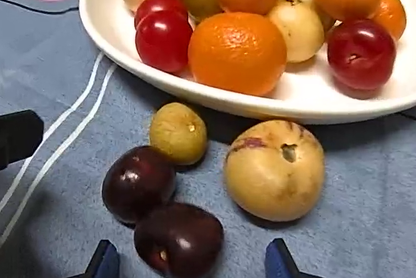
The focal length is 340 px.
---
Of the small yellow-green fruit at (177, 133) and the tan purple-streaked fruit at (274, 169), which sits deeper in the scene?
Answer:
The small yellow-green fruit.
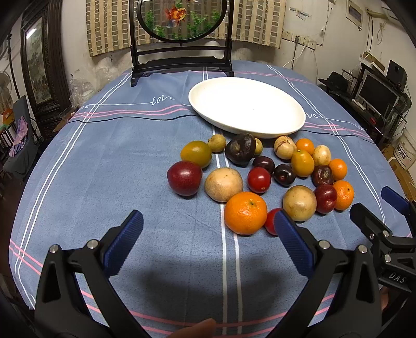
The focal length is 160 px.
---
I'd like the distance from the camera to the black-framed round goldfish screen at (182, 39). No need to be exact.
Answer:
Roughly 17 inches.
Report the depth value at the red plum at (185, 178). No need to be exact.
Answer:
Roughly 7 inches.
